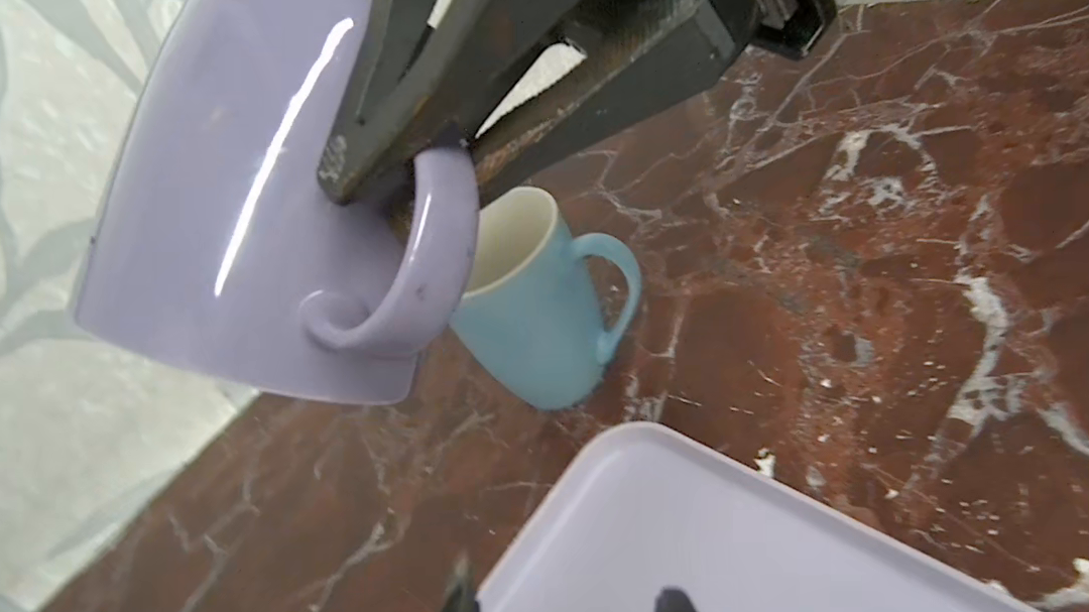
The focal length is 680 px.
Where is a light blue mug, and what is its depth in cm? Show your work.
Location: (530, 310)
Opposite edges: (490, 373), (581, 235)
Size in the image = sqrt((581 - 490)^2 + (373 - 235)^2) = 165 px
Real size ≈ 9.2 cm
Distance from the camera = focal length * real size / size in the image = 680 * 9.2 / 165 = 37.9 cm
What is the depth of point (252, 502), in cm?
46.2
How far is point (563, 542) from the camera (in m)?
0.333
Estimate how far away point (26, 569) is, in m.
0.503
